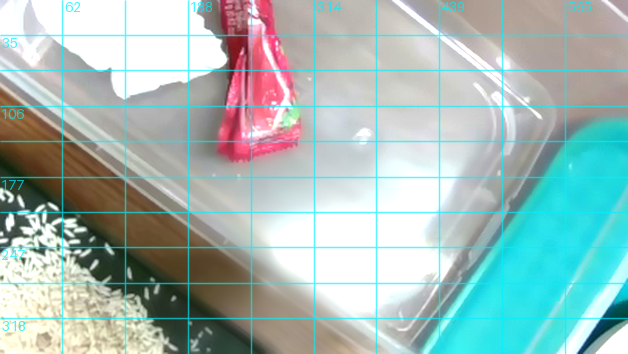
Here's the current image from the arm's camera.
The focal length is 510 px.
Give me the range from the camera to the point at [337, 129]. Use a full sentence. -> The photo places the point at [337, 129] at a depth of 0.295 m.
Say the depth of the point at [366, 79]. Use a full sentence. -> From where the picture was taken, the point at [366, 79] is about 0.302 m away.
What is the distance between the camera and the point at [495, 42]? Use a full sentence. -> The estimated depth of the point at [495, 42] from the camera is 0.310 m.
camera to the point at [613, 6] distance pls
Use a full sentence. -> The point at [613, 6] lies at roughly 0.234 m from the camera.
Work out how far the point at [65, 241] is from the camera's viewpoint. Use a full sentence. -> In camera coordinates, the point at [65, 241] has a depth of 0.252 m.
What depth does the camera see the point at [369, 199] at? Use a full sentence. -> The point at [369, 199] has a depth from the camera of 0.294 m.
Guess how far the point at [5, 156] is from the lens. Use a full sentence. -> The point at [5, 156] has a depth from the camera of 0.252 m.
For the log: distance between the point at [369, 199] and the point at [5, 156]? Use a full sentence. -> From the point at [369, 199] to the point at [5, 156] it is 0.201 m.
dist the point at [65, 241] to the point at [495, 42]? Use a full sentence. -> The estimated distance from the point at [495, 42] to the point at [65, 241] is 0.267 m.
